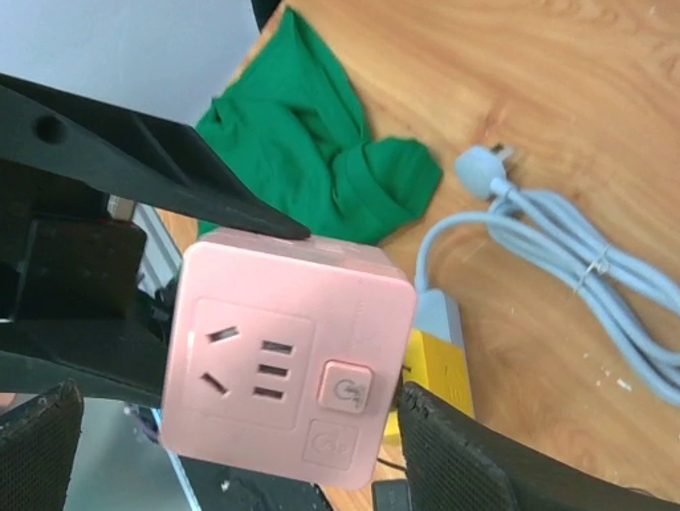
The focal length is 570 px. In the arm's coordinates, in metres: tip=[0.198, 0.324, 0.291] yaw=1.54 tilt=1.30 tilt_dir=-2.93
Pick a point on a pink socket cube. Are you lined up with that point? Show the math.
Pink socket cube: pixel (293, 308)
Spot straight below the gripper: (239, 390)
Gap right in the picture ≈ 0.019 m
Gap up in the picture ≈ 0.018 m
Picture right, in the arm's axes = (cos(yaw), sin(yaw)) = (cos(1.54), sin(1.54)) = (0.031, 1.000)
Picture up, in the arm's axes = (-sin(yaw), cos(yaw)) = (-1.000, 0.031)
Move = gap right * picture right + gap up * picture up = 0.019 * (0.031, 1.000) + 0.018 * (-1.000, 0.031) = (-0.017, 0.020) m
Goal = tip + move = (0.198, 0.324) + (-0.017, 0.020) = (0.181, 0.344) m
Length of the move = sqrt((-0.017)^2 + 0.020^2) = 0.026 m
Lined up (within 0.02 m)? 0.026 >= 0.02, so no
